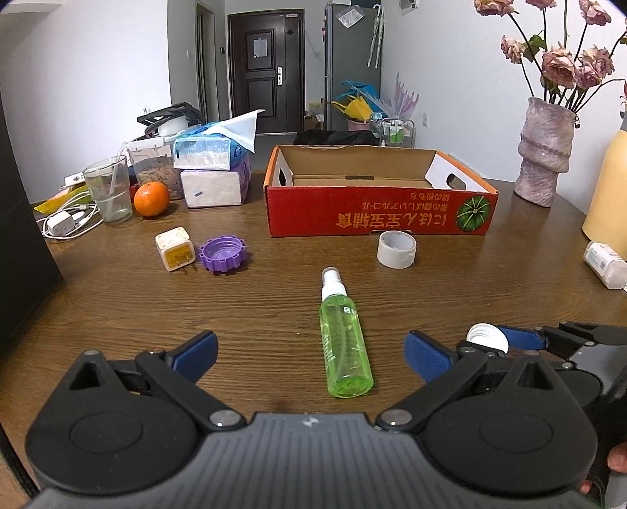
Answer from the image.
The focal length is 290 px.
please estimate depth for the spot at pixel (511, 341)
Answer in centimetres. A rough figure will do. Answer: 21 cm
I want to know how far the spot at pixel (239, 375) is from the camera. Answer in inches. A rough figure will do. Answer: 9 in
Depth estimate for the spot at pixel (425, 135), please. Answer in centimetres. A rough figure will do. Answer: 172 cm
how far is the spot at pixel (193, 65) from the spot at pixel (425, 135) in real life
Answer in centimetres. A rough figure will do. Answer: 260 cm
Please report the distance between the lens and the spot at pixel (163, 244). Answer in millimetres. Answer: 313 mm
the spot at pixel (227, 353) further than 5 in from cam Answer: Yes
